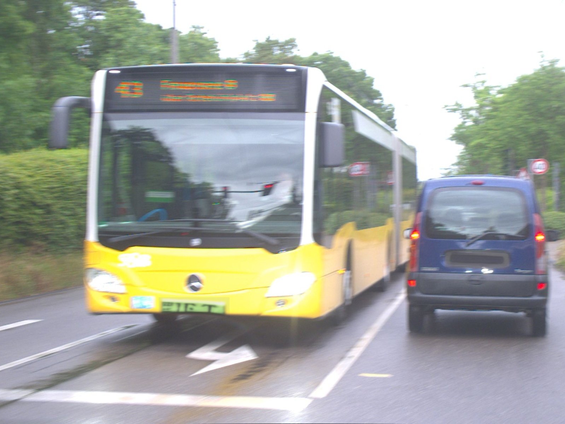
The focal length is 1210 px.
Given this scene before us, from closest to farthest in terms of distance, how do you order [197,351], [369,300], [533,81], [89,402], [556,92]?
[89,402] < [197,351] < [369,300] < [556,92] < [533,81]

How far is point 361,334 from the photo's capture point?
1337 cm

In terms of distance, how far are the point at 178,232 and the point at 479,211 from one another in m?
3.26

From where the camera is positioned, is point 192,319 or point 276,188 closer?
point 192,319

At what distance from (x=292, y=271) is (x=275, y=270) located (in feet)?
0.55

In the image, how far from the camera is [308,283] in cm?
1225

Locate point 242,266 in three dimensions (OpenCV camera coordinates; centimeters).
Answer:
(-41, 55, 1234)

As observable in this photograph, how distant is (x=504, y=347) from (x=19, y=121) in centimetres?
2482

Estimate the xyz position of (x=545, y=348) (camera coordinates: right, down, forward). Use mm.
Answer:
(2713, 1395, 12466)

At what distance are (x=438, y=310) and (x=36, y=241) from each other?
33.8 ft

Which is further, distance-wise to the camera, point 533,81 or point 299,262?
point 533,81

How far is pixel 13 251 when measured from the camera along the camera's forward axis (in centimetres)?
2059

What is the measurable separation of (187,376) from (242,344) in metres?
2.30

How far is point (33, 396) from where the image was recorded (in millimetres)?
8941

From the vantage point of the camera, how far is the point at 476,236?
512 inches

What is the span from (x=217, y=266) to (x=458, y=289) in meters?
2.64

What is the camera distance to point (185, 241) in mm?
12414

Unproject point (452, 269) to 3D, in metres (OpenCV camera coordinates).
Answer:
(1.84, 0.62, 13.08)

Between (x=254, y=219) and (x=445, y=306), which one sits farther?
(x=445, y=306)

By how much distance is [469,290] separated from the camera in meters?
12.9

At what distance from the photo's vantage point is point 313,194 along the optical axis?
1334 centimetres

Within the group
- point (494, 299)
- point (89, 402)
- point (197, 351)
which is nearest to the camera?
point (89, 402)

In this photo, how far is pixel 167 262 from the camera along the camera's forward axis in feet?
40.9
